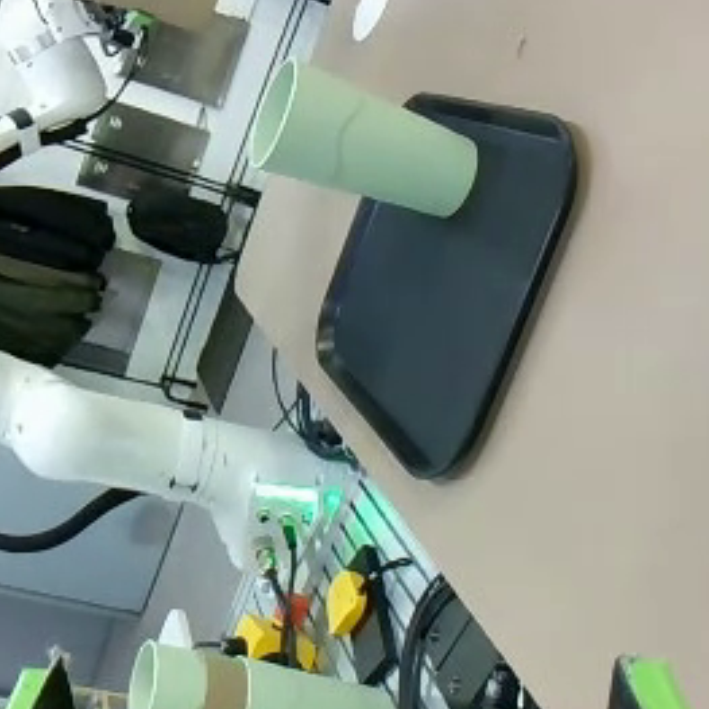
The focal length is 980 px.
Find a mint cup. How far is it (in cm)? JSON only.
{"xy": [322, 130], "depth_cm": 66.6}
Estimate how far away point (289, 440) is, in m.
1.207
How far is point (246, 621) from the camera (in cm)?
114.1
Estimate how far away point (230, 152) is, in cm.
449.8
